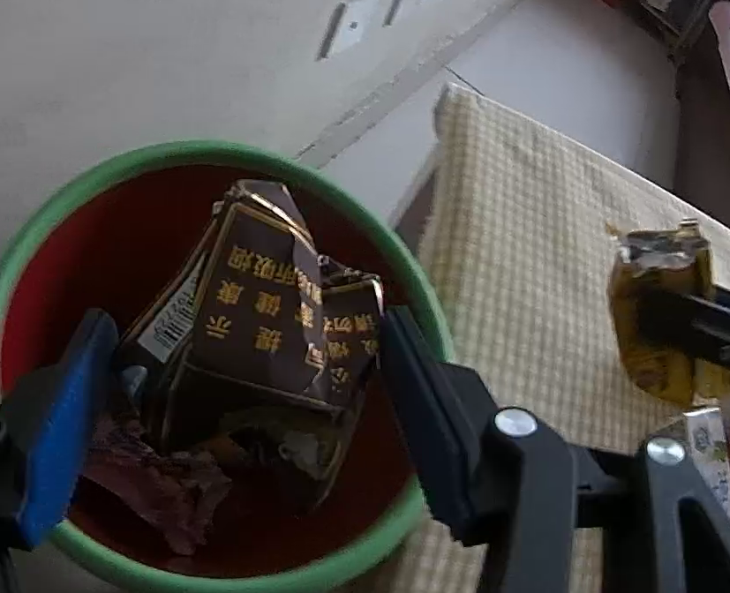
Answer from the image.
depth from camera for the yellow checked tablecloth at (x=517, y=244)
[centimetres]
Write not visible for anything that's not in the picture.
Looks like 39.4 centimetres.
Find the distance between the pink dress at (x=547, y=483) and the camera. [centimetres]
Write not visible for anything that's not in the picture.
not visible
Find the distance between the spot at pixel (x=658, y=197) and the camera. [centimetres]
50.9 centimetres from the camera.
